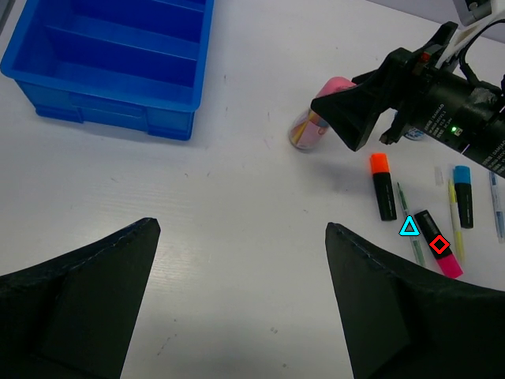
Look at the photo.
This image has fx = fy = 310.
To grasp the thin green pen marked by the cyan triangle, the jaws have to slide right.
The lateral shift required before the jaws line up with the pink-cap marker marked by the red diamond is 28 centimetres to the right.
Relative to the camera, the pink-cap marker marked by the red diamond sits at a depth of 46 centimetres.
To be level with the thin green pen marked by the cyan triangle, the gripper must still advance 18 centimetres.
